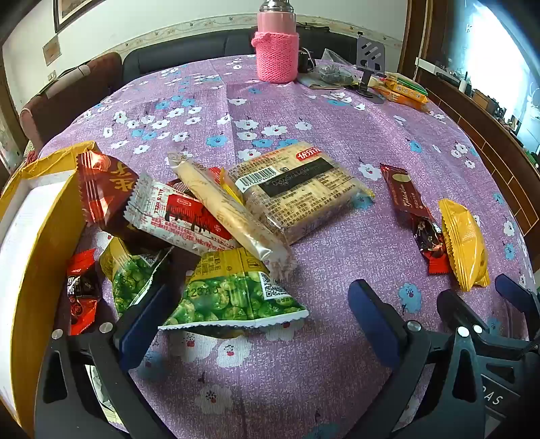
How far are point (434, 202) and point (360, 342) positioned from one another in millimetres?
145

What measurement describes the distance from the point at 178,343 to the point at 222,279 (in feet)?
0.183

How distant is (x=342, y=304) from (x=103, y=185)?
0.450 ft

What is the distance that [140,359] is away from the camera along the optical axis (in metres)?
0.060

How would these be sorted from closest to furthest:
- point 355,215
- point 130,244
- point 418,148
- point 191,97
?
point 130,244, point 355,215, point 418,148, point 191,97

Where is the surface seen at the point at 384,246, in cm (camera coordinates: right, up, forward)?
(8.7, -1.7, 12.7)

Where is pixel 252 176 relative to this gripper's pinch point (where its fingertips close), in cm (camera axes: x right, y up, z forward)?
(-0.5, 6.6, 0.9)

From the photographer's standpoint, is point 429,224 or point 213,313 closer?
point 213,313

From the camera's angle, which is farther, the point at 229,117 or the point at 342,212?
the point at 229,117

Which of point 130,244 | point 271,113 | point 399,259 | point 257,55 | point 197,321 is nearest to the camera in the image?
point 197,321

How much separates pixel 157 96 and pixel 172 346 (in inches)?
16.26

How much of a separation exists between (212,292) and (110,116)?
1.037ft

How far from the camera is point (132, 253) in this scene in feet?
0.314

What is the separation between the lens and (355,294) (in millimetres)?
95

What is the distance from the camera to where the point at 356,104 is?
264 millimetres

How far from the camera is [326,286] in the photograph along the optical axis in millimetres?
113

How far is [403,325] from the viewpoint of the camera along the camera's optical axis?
0.061m

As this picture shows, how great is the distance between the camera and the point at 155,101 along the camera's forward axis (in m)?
0.247

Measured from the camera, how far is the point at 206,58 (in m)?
1.020

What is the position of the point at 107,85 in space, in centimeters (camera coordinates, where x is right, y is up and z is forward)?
(-115.3, 102.8, 99.7)

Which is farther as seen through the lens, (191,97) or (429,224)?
(191,97)

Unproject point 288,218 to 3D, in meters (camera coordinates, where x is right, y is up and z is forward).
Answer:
(0.017, 0.002, 0.119)

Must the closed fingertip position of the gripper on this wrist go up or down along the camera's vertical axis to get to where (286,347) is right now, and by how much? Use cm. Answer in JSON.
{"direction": "down", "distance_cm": 3.1}

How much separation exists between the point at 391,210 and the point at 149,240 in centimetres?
17.2

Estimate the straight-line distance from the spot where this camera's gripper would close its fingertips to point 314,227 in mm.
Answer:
47

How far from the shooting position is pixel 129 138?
0.217 metres

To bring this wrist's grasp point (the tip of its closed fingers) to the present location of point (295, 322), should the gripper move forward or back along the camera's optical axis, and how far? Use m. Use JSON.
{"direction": "back", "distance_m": 0.029}
